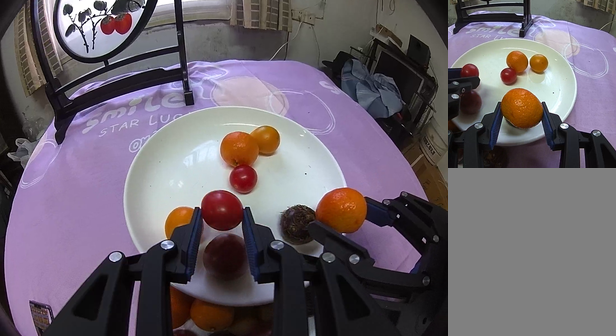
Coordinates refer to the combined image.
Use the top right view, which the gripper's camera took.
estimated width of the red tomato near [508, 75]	3.1 centimeters.
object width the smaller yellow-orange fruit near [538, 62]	4.0 centimeters.
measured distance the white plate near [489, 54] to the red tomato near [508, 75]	11.0 centimeters.
